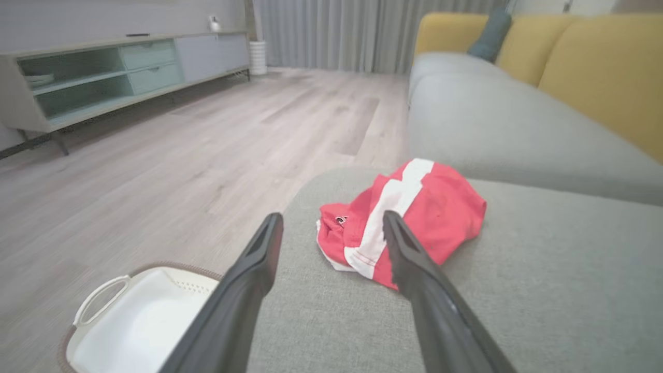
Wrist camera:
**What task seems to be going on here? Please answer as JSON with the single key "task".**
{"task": "picking up the red and white cloth item"}

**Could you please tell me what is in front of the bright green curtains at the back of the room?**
The curtains at the back of the room are grey, not bright green.

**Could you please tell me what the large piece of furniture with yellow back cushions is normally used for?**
Sitting or lounging on

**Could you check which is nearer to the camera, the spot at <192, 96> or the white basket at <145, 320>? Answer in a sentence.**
Out of the spot at <192, 96> and the white basket at <145, 320>, closest to the camera is the white basket at <145, 320>.

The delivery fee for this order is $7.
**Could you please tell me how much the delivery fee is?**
$7

